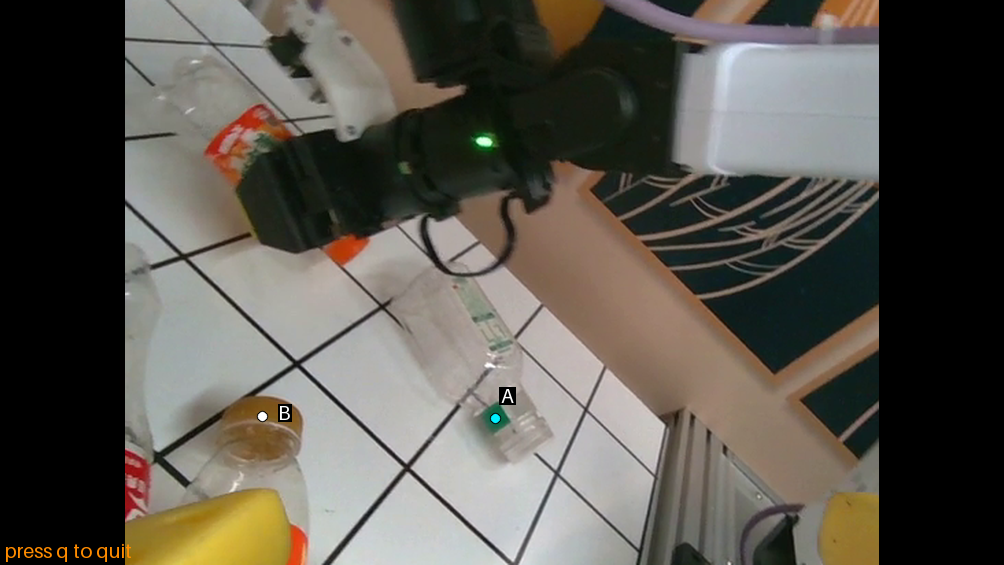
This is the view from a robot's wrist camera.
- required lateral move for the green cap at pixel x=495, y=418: left
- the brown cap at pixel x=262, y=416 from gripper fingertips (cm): 23
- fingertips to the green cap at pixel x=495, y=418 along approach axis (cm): 26
